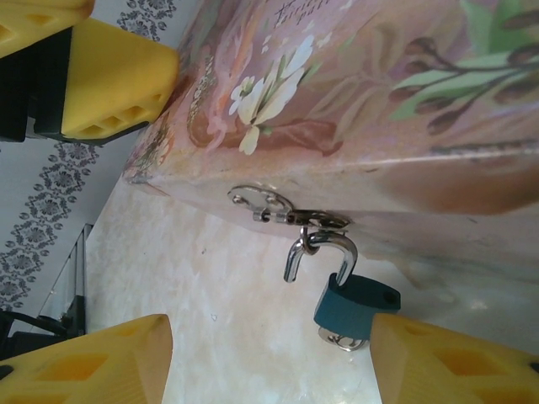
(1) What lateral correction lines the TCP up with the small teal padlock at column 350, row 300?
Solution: Right by 26 mm.
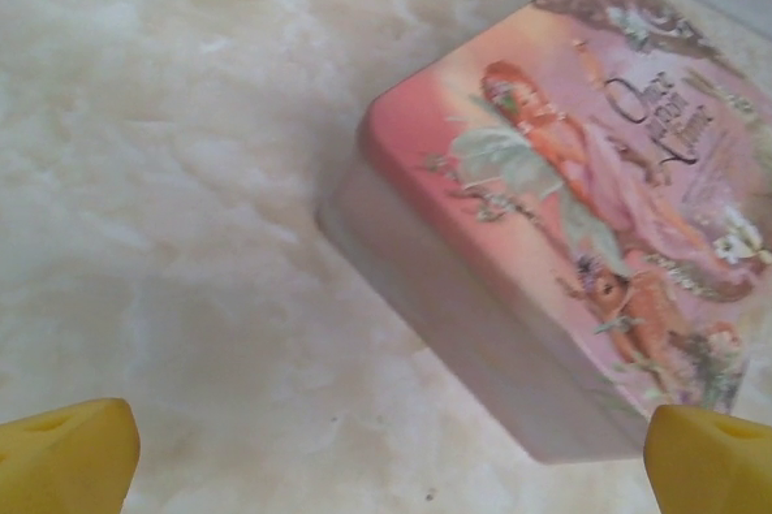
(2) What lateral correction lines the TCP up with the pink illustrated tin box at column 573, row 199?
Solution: Right by 74 mm.
